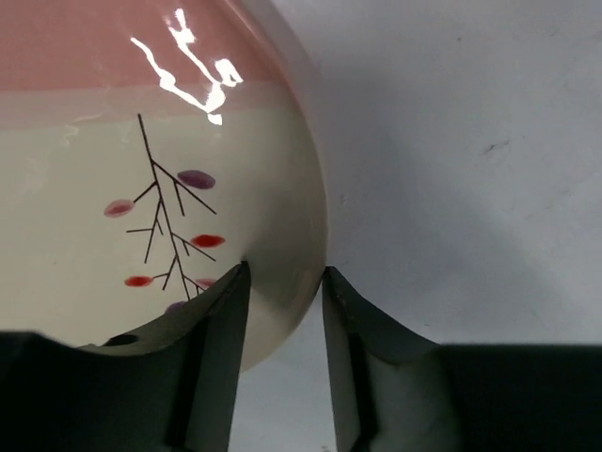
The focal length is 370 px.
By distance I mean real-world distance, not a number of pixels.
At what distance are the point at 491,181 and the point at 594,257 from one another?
5.9cm

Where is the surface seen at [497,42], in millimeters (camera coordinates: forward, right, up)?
(109, 59, 55)

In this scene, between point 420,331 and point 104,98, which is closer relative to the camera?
point 104,98

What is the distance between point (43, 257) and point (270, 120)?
11.6cm

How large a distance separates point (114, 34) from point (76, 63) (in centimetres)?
1.6

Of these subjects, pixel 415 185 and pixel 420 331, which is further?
pixel 420 331

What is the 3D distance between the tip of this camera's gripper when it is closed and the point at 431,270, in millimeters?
62

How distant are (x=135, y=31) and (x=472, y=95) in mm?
106

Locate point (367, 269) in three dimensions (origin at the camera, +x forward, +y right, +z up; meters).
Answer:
(0.157, 0.029, -0.018)

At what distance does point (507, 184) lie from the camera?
13.3 cm

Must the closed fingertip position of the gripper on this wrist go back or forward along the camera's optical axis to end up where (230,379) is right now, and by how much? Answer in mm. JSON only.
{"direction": "back", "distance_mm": 39}

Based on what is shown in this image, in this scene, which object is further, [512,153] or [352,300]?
[512,153]

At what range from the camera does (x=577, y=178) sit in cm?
13.0

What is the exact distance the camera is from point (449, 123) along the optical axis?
12.2 cm

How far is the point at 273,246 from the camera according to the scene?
0.15 metres

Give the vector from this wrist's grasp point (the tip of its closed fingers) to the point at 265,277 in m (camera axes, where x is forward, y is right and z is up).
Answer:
(0.009, -0.009, -0.003)

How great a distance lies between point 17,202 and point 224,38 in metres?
0.10

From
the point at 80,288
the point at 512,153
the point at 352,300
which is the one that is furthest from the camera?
the point at 80,288

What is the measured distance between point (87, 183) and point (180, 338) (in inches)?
3.59

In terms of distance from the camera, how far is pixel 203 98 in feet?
0.39

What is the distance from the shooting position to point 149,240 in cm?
14.9

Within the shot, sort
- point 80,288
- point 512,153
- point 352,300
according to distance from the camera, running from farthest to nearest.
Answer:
point 80,288 → point 512,153 → point 352,300

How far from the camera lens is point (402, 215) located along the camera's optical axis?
142 millimetres

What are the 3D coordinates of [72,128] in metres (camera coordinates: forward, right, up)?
(0.125, -0.078, 0.034)

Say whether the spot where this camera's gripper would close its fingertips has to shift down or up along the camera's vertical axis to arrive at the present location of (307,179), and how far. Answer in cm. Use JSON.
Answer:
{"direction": "up", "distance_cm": 3.5}

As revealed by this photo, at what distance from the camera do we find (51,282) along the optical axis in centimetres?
16.3

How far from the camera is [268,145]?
12.7 centimetres
